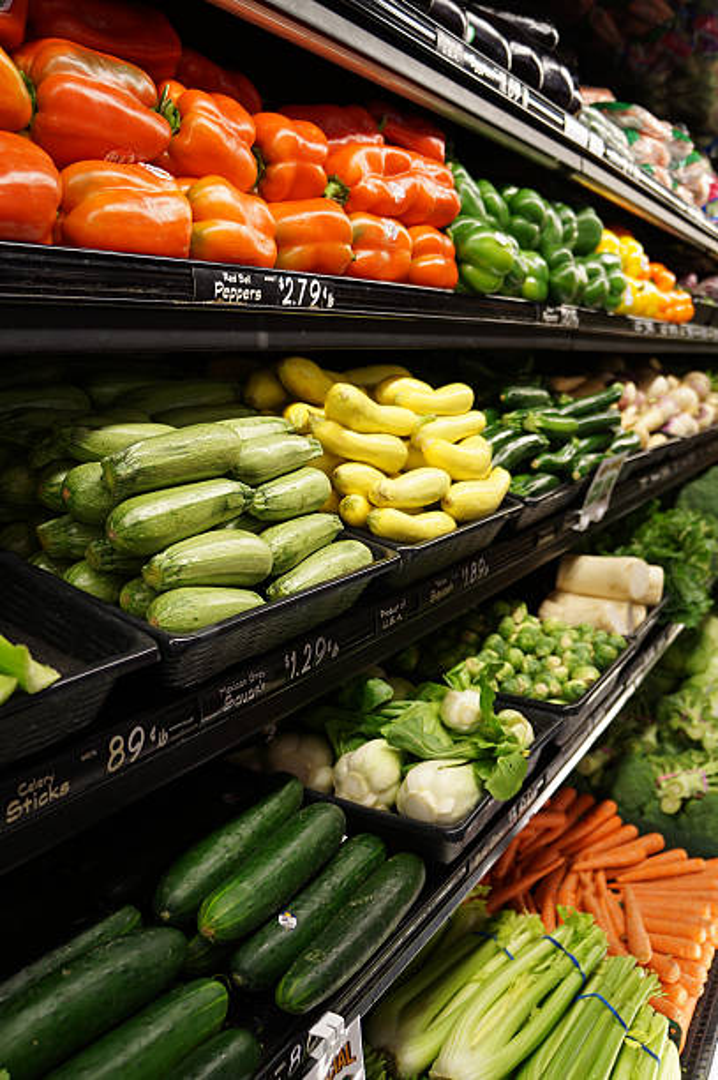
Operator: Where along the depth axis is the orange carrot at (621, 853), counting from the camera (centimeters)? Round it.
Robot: About 181cm
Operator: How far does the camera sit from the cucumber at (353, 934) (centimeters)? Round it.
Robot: About 100cm
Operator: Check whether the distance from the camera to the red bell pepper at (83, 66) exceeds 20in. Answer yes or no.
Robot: Yes
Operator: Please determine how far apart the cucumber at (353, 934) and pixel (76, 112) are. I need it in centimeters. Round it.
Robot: About 76cm
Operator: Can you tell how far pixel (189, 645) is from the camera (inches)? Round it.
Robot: About 34in
